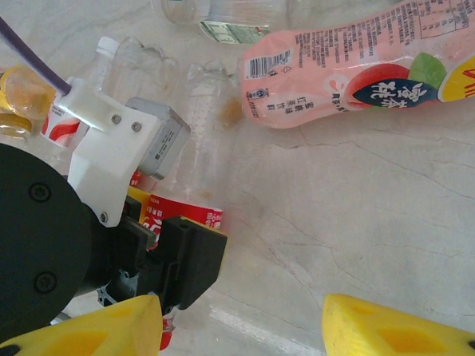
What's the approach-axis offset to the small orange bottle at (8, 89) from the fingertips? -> Depth-wise, along the approach, the small orange bottle at (8, 89) lies in front of the fingers by 31.0 cm.
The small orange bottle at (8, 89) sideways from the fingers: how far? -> To be in line with the small orange bottle at (8, 89), the fingertips should slide 26.9 cm to the left.
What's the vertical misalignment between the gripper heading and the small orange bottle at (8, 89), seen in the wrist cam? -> In tool coordinates, the vertical delta from the gripper's pointing axis to the small orange bottle at (8, 89) is 2.1 cm up.
